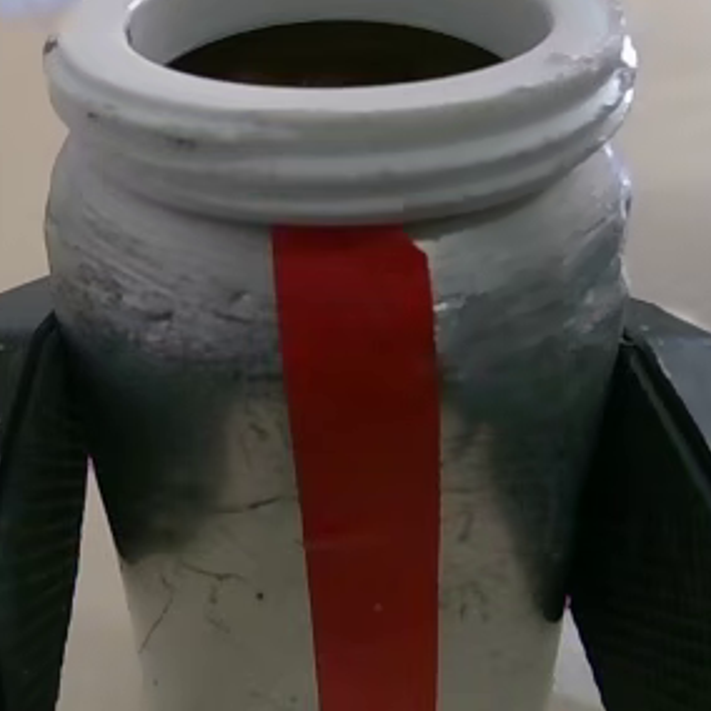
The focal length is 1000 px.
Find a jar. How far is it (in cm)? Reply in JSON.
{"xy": [334, 231], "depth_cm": 6.3}
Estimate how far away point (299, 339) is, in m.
0.063
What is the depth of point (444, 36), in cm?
8.2
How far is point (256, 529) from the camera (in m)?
0.071
